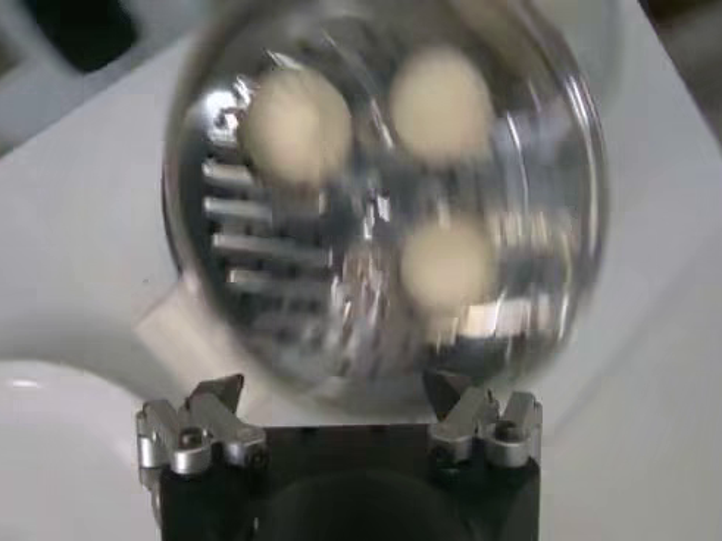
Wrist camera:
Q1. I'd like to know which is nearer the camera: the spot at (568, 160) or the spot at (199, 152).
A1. the spot at (199, 152)

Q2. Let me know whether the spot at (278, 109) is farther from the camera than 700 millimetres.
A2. no

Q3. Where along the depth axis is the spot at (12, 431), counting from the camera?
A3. 382 millimetres

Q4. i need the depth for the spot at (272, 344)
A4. 324 millimetres

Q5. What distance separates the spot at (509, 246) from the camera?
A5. 390 millimetres

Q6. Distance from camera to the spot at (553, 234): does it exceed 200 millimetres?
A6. yes

